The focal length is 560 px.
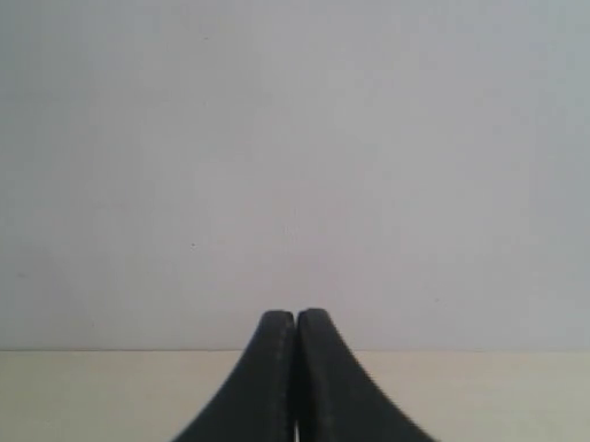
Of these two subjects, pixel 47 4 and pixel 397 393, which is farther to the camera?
pixel 397 393

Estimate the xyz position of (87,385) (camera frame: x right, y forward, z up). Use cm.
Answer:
(-26.8, 74.4, -21.2)

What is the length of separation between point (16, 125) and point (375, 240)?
44.1 cm

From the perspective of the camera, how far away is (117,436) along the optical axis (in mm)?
663

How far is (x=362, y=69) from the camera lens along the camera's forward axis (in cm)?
58.6

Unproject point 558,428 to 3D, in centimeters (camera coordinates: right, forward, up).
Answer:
(28.4, 63.0, -22.4)

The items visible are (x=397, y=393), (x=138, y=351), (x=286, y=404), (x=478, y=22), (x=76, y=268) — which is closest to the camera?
(x=286, y=404)

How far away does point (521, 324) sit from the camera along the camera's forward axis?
721 mm

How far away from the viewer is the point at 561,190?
63.1 cm

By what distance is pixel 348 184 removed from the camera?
650 millimetres

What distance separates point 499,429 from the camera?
0.63 metres

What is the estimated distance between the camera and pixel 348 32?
0.57 metres

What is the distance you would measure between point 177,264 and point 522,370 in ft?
1.47

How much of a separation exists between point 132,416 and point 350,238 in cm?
33.7

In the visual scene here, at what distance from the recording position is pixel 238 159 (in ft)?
2.12

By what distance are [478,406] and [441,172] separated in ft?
0.89

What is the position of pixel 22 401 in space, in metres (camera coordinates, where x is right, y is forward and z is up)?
(-0.342, 0.725, -0.226)

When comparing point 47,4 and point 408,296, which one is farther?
point 408,296

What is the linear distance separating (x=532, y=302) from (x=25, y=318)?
0.67 meters

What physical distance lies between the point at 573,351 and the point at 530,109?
1.095ft

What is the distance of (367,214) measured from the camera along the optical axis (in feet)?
2.19

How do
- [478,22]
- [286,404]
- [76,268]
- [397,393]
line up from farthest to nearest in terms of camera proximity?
[76,268] → [397,393] → [478,22] → [286,404]
